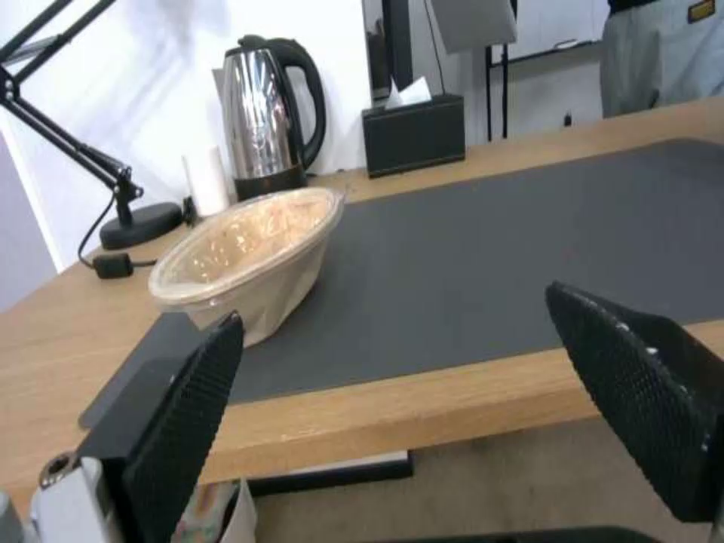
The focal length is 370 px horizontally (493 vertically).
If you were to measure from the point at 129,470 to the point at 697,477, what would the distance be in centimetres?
10.7

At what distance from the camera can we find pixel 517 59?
257.5 centimetres

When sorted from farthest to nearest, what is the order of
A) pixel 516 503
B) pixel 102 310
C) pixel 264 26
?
1. pixel 516 503
2. pixel 264 26
3. pixel 102 310

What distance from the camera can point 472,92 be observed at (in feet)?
9.160

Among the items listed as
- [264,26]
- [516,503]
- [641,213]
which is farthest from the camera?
[516,503]

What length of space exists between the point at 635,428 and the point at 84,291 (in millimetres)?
628

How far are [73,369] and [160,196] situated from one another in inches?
24.21

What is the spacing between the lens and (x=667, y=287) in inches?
11.09

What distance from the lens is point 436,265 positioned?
15.08 inches

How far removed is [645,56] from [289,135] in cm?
97.6

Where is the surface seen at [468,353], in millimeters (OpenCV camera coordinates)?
(78, 41, 263)

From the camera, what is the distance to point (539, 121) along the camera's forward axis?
2834mm

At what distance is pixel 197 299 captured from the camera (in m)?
0.256

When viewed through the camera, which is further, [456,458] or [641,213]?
[456,458]

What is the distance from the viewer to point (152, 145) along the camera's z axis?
0.852m

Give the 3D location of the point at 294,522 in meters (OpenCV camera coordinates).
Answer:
(-0.188, 0.527, 1.049)

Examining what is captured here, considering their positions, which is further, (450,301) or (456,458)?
(456,458)

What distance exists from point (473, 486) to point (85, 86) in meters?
1.245

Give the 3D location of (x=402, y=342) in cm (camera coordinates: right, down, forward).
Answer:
(3.3, 3.9, 28.8)

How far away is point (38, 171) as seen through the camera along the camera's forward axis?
85.8 cm

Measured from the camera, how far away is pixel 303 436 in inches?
8.96

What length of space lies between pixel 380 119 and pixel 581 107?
274.8 centimetres

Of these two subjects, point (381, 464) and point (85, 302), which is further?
point (381, 464)
